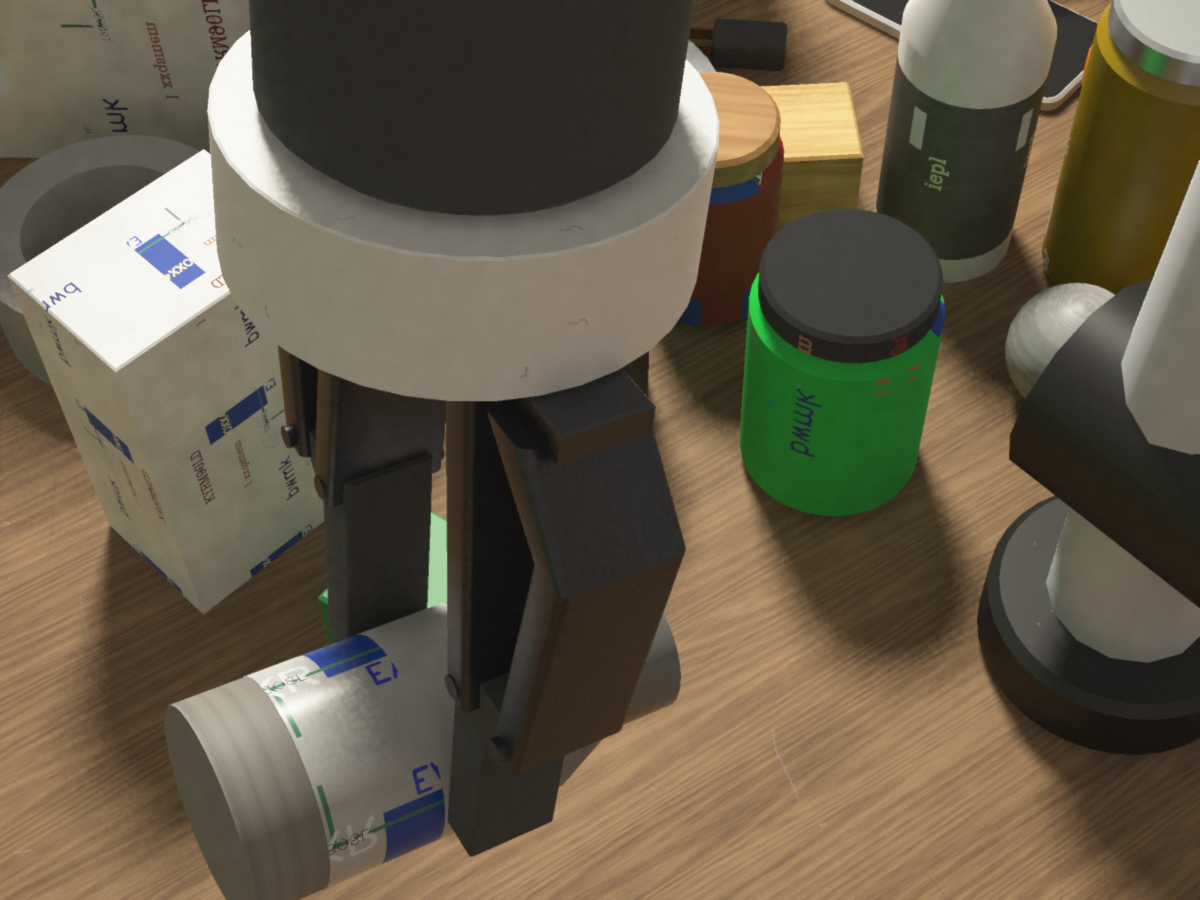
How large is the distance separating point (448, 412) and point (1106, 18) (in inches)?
21.38

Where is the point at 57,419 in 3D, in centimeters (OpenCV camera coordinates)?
(-23.6, -1.3, 79.6)

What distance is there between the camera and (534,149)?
234mm

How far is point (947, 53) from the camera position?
0.737 metres

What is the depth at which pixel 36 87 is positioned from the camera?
2.811 ft

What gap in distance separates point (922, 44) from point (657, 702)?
44.6 centimetres

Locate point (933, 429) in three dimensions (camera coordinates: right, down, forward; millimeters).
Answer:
(143, -9, 784)

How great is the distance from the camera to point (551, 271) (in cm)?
24.1

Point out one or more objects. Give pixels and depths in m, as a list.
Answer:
- box (170, 389): 0.638 m
- jar (840, 360): 0.676 m

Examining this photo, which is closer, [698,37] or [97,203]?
[97,203]

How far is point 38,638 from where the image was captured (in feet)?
2.393

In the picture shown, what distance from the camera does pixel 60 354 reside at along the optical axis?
2.136ft

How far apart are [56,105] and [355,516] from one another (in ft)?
1.938

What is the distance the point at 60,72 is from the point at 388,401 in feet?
1.929

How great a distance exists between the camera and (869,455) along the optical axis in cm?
72.0

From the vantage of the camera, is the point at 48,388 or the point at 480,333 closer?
the point at 480,333

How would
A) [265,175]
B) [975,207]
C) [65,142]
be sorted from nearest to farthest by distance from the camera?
1. [265,175]
2. [975,207]
3. [65,142]

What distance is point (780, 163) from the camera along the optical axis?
0.764 m
